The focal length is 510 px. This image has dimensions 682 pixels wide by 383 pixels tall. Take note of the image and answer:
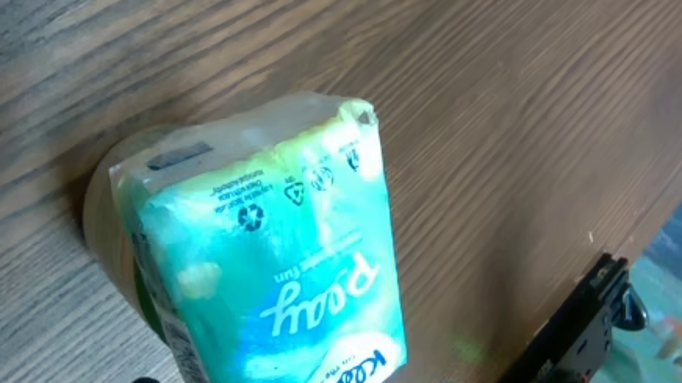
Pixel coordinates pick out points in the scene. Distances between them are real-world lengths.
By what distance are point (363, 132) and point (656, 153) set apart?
1.616ft

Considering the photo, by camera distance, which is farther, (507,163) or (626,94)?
(626,94)

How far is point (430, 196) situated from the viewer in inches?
11.81

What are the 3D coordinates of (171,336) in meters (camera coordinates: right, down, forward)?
(-0.036, 0.030, 0.102)

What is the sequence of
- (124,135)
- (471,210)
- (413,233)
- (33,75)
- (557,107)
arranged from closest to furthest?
(33,75), (124,135), (413,233), (471,210), (557,107)

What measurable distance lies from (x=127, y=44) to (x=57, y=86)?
2.8cm

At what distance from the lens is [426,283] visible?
0.317 metres

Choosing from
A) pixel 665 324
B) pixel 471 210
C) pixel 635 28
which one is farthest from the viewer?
pixel 665 324

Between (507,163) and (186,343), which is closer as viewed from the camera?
(186,343)

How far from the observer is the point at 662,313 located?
3.672 feet

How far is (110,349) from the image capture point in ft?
0.631

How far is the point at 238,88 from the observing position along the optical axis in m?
0.205

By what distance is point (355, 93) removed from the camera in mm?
246

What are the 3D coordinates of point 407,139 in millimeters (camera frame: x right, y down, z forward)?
(35, -27, 276)

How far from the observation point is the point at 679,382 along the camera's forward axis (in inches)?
47.75

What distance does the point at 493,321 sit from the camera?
1.252ft

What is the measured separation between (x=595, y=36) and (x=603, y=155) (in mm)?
102

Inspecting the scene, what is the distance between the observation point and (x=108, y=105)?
17.4cm

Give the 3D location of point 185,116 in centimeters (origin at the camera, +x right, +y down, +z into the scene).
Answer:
(-6.0, -2.9, 19.3)

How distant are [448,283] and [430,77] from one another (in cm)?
13.4

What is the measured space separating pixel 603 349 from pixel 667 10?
287mm

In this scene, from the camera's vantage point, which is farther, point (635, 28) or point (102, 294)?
point (635, 28)
